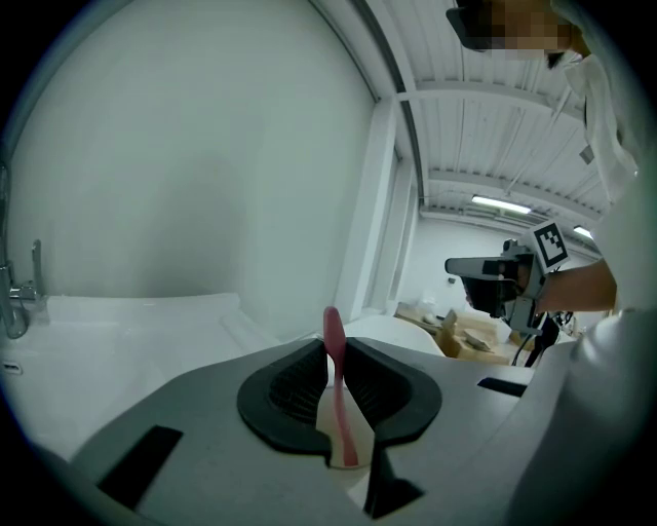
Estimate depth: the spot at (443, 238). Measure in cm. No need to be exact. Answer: around 324 cm
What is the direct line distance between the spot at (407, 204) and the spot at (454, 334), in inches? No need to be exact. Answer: around 64 in
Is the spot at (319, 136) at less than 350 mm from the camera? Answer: no
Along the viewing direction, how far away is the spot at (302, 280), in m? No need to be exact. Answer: around 0.81 m
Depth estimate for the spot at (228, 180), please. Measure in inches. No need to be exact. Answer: around 16 in
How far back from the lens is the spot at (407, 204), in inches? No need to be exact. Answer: around 74 in
